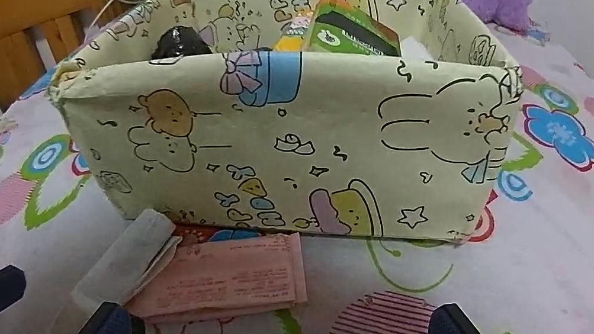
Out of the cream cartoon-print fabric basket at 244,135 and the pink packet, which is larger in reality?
The cream cartoon-print fabric basket
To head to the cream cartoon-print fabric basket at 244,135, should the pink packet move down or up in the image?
Up
